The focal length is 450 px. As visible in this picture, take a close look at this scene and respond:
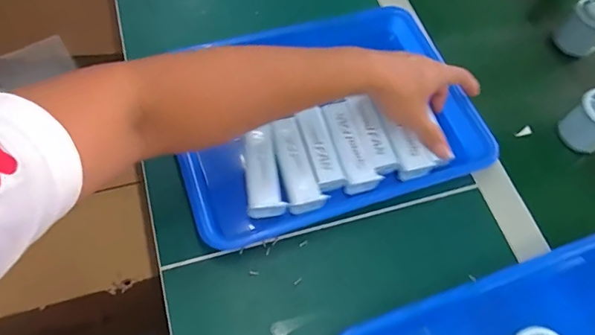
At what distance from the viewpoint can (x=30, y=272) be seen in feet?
2.28

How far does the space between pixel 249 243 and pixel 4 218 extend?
0.770 ft

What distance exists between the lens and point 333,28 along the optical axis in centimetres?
57.6

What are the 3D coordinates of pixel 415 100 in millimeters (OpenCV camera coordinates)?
(119, -68, 455)

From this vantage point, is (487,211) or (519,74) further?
(519,74)

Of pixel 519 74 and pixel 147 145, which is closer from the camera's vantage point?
pixel 147 145

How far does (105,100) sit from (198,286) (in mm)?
203

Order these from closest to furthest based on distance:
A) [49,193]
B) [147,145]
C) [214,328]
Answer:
[49,193]
[147,145]
[214,328]

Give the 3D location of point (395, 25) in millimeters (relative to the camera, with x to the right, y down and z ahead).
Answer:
(130, -188, 598)

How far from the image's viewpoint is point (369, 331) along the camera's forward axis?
399mm

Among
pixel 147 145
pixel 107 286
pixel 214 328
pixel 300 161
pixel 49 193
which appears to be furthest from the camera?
pixel 107 286

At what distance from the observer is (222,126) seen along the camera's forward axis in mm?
375

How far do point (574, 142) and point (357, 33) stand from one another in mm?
301

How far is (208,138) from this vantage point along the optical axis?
14.83 inches

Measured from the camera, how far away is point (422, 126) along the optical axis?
471 mm

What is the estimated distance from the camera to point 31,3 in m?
1.07

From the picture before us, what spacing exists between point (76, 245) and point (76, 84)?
0.52 meters

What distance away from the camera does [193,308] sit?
42.1 cm

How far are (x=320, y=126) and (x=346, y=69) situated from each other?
0.299ft

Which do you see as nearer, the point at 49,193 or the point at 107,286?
the point at 49,193

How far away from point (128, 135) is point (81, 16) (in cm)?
99.1

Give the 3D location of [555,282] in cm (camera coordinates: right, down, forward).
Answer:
(27.1, 12.1, 47.4)

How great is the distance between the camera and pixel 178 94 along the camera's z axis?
0.34 meters
